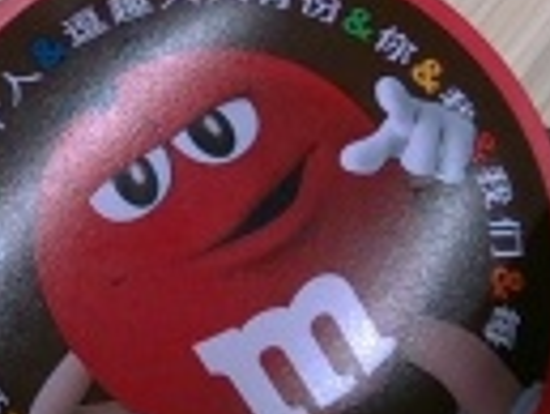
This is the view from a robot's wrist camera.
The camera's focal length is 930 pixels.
<question>what is distance of the round red-lidded candy tin at (228, 271) to the camera
In cm, please.</question>
<answer>7.5</answer>
<question>what is distance of pixel (483, 411) to the camera
In cm, please.</question>
<answer>7.8</answer>
<question>what is distance of pixel (87, 27) to the camera
In cm, please.</question>
<answer>7.7</answer>
